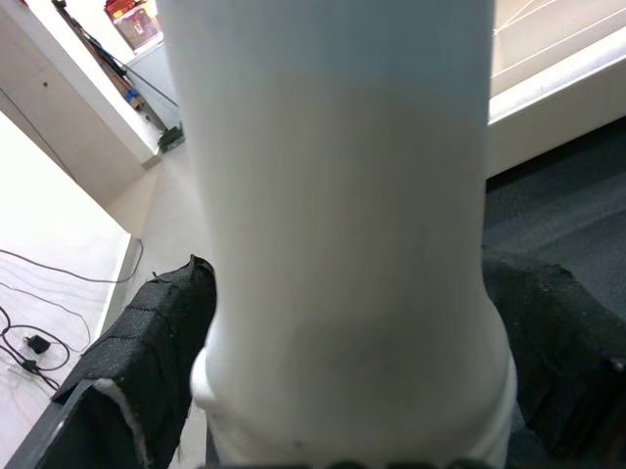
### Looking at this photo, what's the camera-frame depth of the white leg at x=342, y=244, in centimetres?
I'd say 5.5 cm.

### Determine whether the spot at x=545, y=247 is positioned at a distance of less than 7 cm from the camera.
No.

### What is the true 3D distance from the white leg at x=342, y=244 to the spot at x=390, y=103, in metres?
0.020 m or so.

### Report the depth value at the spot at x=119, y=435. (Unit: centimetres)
About 6.2 cm from the camera.

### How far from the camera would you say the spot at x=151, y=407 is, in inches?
I'd estimate 2.6 in.

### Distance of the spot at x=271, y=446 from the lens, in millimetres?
Estimated at 60 mm.

